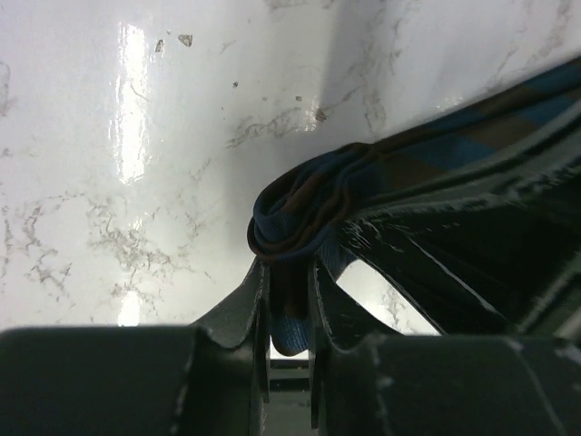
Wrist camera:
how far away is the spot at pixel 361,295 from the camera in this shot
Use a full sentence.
Relative to the camera, the spot at pixel 361,295 sits at a depth of 23.6 centimetres.
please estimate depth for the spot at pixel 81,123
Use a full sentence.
The image puts the spot at pixel 81,123 at a depth of 15.9 centimetres.
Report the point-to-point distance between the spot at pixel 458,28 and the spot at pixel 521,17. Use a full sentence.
The spot at pixel 521,17 lies at a distance from the spot at pixel 458,28 of about 3.5 centimetres.
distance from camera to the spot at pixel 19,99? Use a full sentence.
As far as I can tell, the spot at pixel 19,99 is 15.1 centimetres from the camera.
